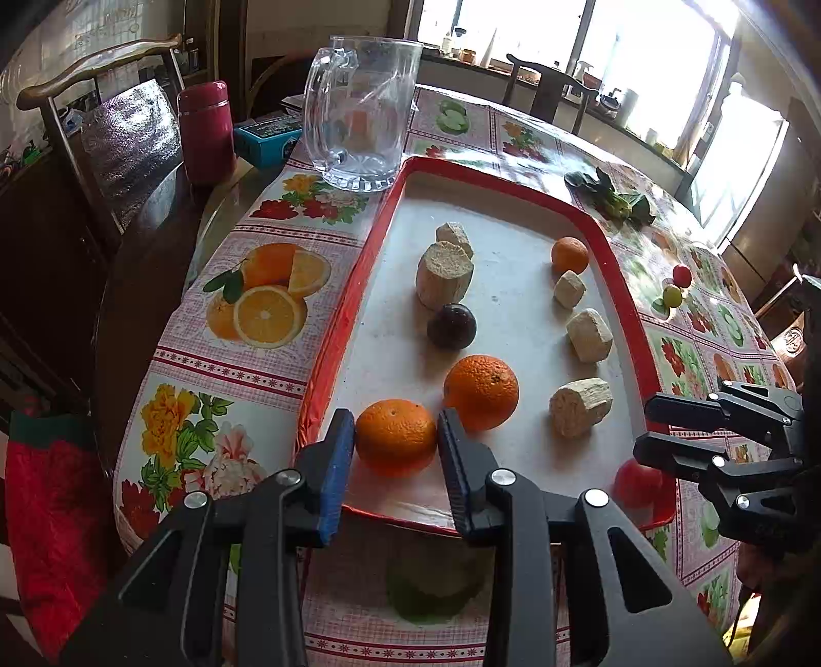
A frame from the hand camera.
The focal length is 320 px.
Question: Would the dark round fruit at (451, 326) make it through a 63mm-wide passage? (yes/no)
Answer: yes

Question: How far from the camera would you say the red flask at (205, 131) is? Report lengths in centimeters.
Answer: 26cm

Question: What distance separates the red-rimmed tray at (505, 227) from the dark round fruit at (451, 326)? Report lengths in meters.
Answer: 0.16m

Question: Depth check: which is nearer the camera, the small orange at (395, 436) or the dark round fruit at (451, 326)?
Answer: the small orange

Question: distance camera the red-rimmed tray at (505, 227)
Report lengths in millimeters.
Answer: 269mm

